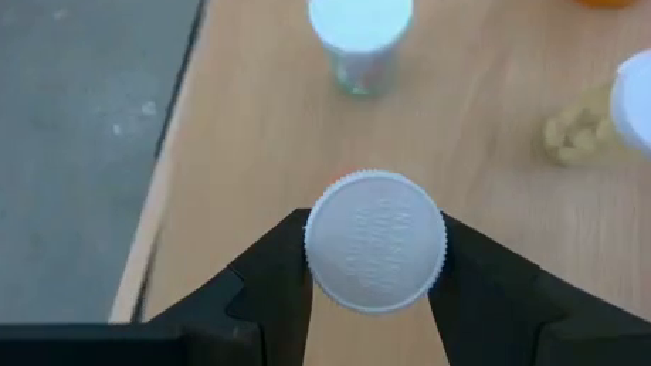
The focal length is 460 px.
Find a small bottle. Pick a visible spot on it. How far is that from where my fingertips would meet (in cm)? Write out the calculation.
Where the fingertips would meet: at (369, 228), depth ≈ 11.0 cm
Small bottle: at (375, 241), depth ≈ 8.3 cm
Ahead = object depth - fingertip depth = 8.3 - 11.0 = -2.7 cm
Right of the fingertips ≈ -0.1 cm
Down from the fingertips ≈ -0.2 cm
Distance = √(ahead² + right² + down²) = √((-2.7)² + (-0.1)² + (-0.2)²) = 2.7 cm
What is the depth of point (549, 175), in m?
0.166
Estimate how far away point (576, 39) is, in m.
0.169
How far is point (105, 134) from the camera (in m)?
1.188
